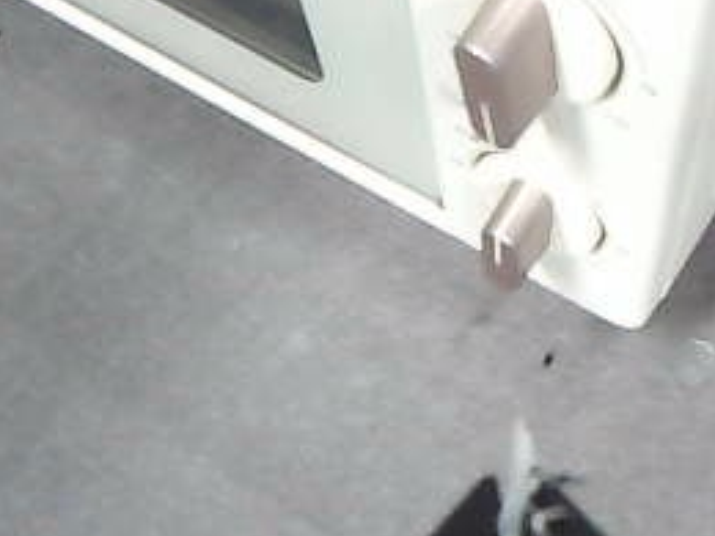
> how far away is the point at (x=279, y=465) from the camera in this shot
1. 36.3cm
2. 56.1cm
1
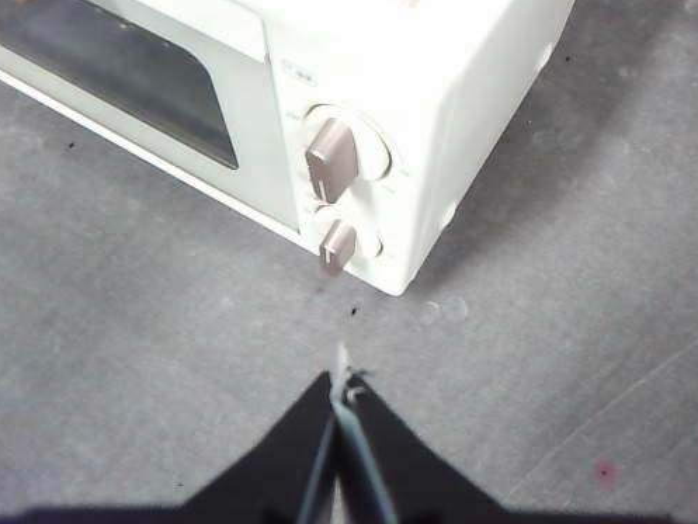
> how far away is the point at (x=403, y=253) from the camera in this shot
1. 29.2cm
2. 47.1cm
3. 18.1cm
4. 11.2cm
1
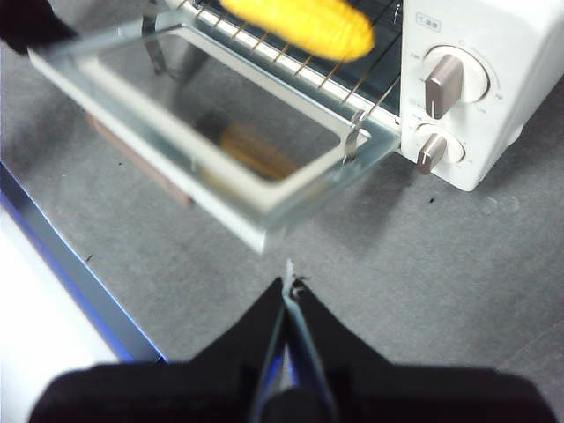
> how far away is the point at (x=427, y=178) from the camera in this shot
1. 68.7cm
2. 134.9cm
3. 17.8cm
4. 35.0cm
4
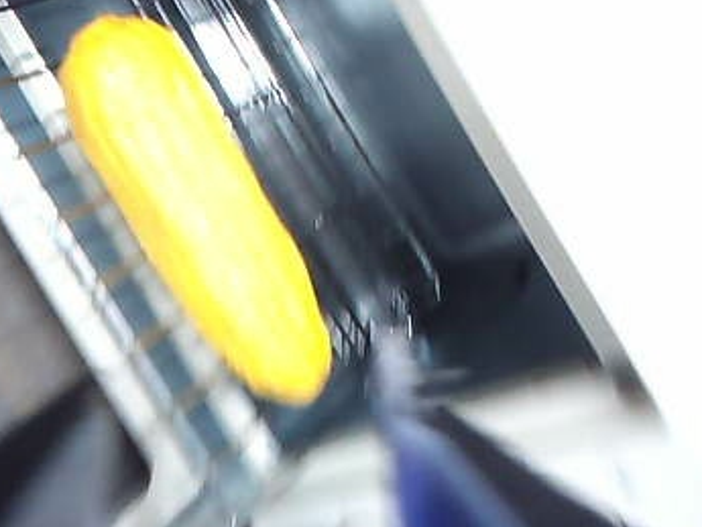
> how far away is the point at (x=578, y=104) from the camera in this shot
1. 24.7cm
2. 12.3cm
1
